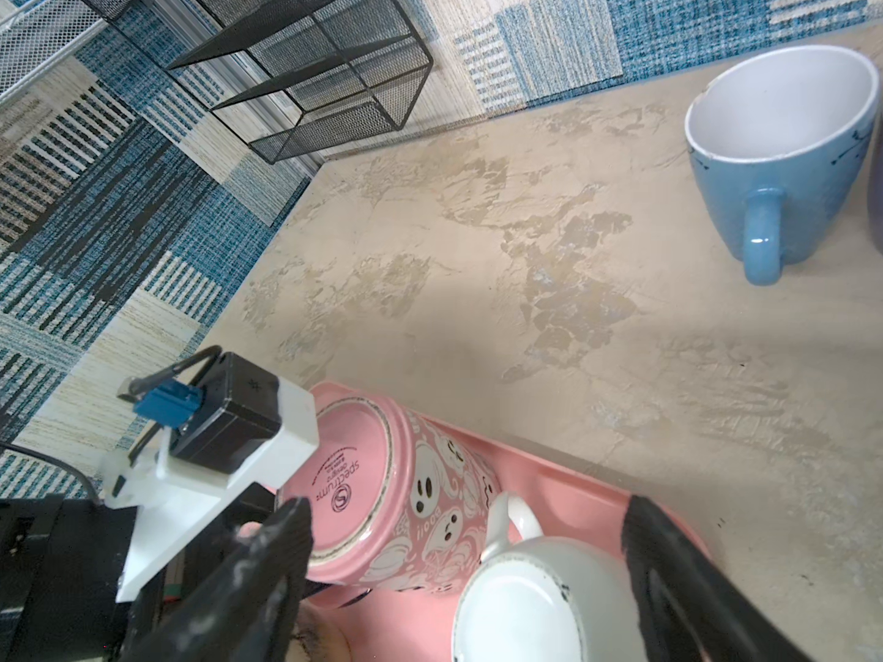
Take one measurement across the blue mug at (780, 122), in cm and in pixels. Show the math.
Actual span ≈ 9.5 cm
Opposite edges: (743, 62), (836, 213)
Span in pixels = √((836 - 743)² + (213 - 62)²) = 177 px
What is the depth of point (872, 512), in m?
0.19
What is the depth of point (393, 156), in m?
0.67
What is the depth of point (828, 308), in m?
0.24
